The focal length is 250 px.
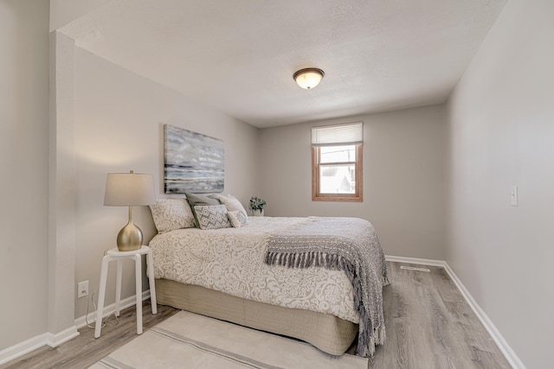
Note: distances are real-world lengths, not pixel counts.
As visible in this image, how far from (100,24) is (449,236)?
14.2ft

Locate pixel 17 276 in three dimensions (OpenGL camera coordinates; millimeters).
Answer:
(-1807, -640, -1771)

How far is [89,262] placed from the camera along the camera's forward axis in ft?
7.27

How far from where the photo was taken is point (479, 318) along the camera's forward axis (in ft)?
7.09

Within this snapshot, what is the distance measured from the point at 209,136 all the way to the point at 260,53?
1.65m

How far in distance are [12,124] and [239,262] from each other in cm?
188

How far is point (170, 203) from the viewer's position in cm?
273

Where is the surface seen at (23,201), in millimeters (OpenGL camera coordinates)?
(-1799, -123, -1806)

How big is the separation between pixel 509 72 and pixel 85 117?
3.26 metres

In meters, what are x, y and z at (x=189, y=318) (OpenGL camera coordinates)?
(-0.77, -1.18, -2.24)

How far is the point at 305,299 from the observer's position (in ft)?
5.82

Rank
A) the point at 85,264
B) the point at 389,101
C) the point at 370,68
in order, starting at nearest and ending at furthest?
the point at 85,264, the point at 370,68, the point at 389,101

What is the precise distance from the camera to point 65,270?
1957mm

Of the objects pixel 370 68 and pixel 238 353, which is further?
pixel 370 68

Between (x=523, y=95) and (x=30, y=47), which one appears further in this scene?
(x=30, y=47)

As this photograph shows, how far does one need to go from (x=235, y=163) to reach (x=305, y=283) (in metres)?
2.84

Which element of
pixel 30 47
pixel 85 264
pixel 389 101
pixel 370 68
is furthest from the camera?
pixel 389 101

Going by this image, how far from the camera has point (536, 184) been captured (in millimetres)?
1404

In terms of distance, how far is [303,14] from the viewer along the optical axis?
5.85 feet

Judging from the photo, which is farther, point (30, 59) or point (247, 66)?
point (247, 66)

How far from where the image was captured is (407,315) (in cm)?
225

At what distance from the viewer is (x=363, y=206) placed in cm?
419

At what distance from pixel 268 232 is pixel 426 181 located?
9.29 ft
